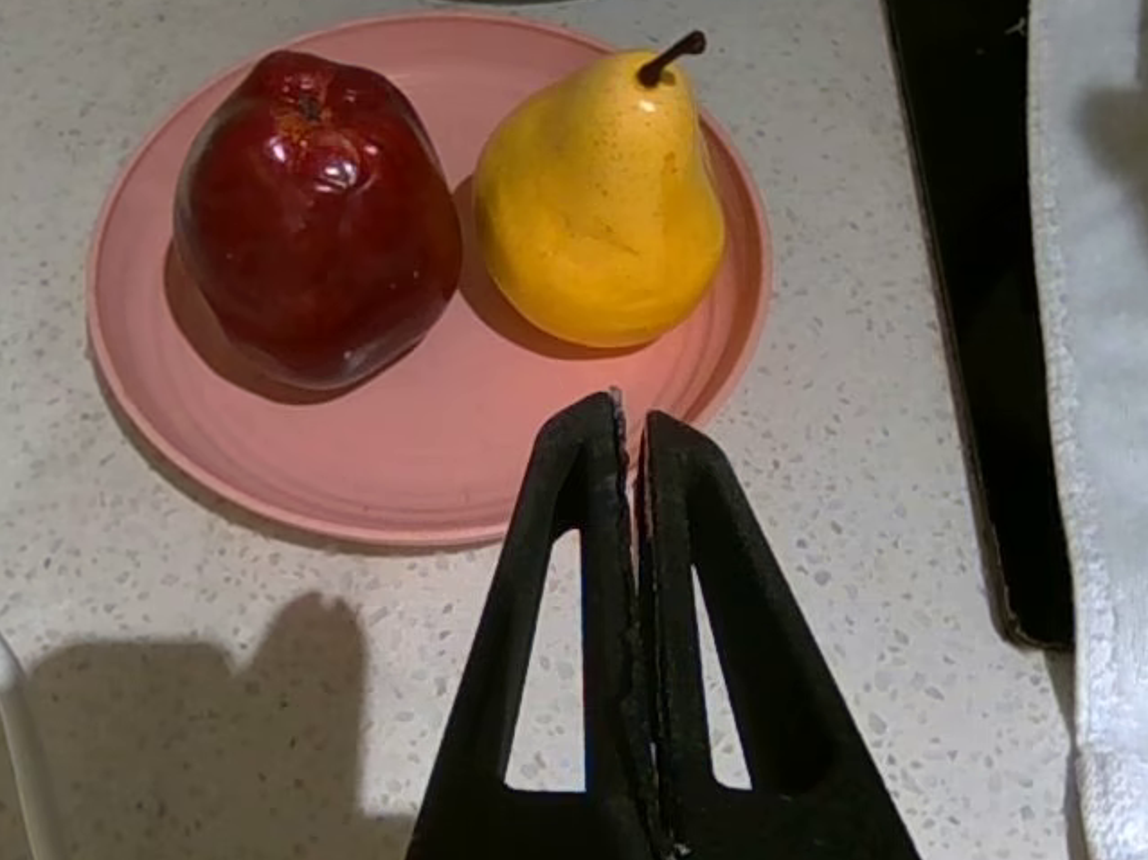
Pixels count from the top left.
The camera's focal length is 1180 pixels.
**After rotating the image 360 degrees, is the pear on the left or right of the apple?**
right

**Would cropping away the right half of this picture keep the apple in view?**
yes

